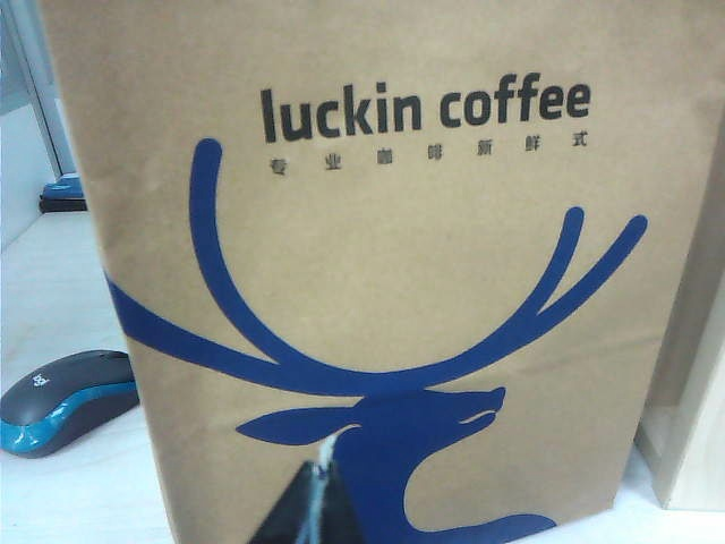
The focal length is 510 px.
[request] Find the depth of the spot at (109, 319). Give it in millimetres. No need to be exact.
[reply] 402mm.
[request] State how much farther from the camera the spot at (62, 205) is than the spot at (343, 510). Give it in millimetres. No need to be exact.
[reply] 532mm.
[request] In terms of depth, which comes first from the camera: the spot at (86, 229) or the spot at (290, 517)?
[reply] The spot at (290, 517).
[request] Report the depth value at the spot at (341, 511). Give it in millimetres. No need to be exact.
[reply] 82mm.
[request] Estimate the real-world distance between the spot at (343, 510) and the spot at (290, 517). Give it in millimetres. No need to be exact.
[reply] 8mm.
